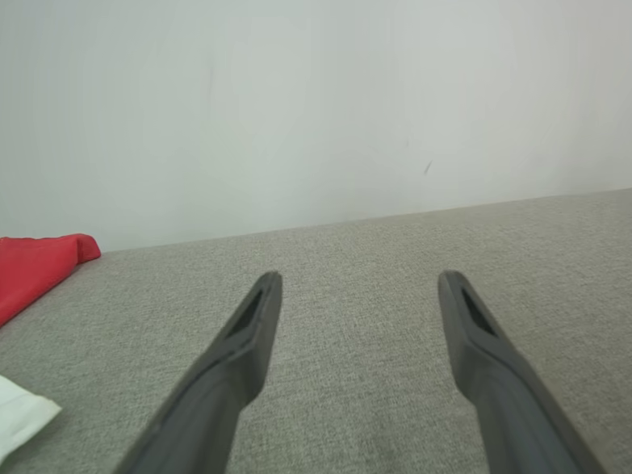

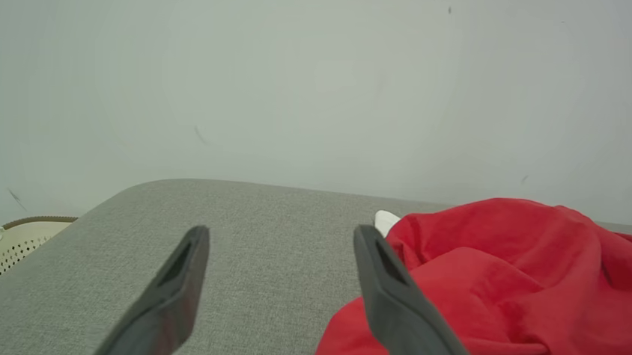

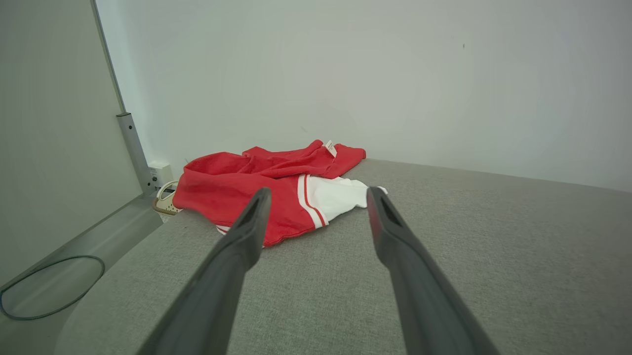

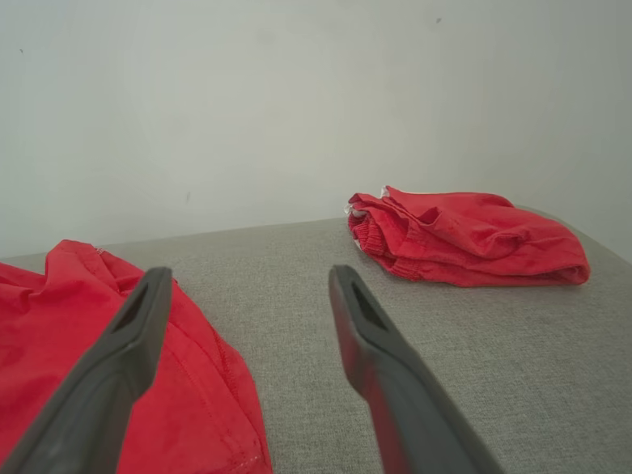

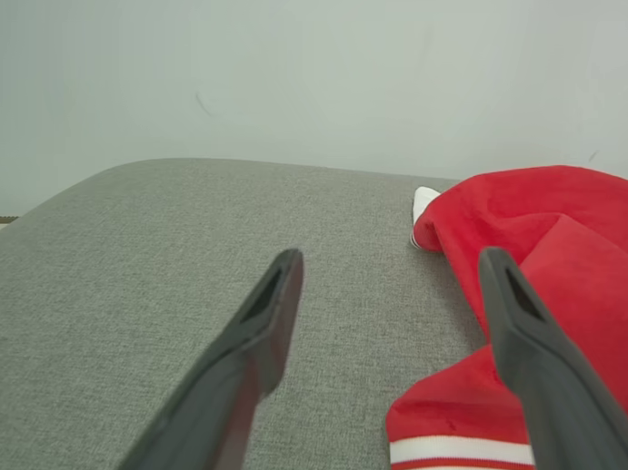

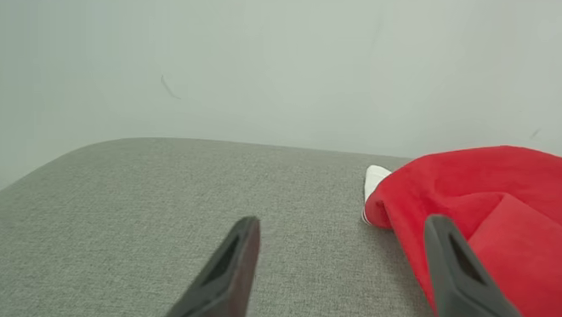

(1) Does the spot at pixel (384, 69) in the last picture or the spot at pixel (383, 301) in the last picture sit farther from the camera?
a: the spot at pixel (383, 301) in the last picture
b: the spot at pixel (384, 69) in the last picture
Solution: b: the spot at pixel (384, 69) in the last picture
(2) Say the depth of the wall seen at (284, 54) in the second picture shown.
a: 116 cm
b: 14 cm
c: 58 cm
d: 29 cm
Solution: c: 58 cm
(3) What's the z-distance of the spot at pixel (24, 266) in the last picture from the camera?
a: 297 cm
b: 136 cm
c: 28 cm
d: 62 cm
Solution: c: 28 cm
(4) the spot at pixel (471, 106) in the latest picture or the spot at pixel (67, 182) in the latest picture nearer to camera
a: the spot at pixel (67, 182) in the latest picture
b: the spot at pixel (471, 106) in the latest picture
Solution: a: the spot at pixel (67, 182) in the latest picture
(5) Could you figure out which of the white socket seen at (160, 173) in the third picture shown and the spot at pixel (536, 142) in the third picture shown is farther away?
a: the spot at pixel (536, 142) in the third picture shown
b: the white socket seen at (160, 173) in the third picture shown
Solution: b: the white socket seen at (160, 173) in the third picture shown
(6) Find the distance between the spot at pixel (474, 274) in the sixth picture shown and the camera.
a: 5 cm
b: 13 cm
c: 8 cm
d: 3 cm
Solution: c: 8 cm
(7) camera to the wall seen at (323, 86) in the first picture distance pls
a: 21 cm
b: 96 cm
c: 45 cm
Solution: c: 45 cm
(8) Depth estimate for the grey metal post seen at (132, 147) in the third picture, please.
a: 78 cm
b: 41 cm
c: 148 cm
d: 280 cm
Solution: a: 78 cm
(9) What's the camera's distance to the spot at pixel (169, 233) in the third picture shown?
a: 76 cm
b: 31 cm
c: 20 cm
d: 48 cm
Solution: b: 31 cm
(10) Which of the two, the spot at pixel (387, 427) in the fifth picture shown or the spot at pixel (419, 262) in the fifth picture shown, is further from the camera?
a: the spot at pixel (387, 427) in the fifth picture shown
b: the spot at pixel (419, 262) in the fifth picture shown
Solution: b: the spot at pixel (419, 262) in the fifth picture shown
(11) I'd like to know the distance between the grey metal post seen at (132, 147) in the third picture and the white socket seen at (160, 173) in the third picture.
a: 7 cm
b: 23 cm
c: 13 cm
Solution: c: 13 cm
